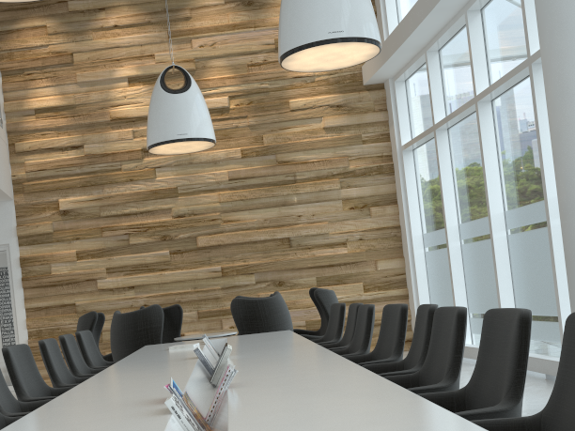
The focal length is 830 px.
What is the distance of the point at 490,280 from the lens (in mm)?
10647

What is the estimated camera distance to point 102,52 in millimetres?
13570

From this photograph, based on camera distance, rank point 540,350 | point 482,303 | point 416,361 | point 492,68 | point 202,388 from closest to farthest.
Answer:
point 202,388 → point 416,361 → point 540,350 → point 492,68 → point 482,303

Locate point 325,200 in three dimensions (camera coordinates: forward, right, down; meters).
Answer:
(13.46, 0.60, -0.23)

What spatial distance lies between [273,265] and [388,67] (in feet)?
11.4

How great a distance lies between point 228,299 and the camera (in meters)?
13.3

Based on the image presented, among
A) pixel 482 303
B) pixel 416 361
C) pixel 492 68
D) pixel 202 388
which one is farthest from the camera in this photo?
pixel 482 303

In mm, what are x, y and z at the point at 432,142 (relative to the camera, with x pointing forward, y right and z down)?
(12384, 2087, -1047)

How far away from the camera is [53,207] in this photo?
13304mm

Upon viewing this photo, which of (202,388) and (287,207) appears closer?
(202,388)

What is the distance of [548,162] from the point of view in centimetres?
852

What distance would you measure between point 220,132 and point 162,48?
5.49 feet

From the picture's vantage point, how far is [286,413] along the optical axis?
2693mm

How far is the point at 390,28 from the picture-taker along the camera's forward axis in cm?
1344

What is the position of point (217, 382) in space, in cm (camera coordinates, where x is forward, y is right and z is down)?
(535, -45, 109)

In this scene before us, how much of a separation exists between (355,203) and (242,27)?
3353mm

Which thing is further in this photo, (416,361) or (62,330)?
(62,330)

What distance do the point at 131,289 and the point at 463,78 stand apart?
599 cm

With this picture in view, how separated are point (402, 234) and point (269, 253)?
2.13m

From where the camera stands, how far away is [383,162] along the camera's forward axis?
44.5 ft

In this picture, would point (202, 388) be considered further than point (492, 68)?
No

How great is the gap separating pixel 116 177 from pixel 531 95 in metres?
6.82

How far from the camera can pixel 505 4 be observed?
955 cm
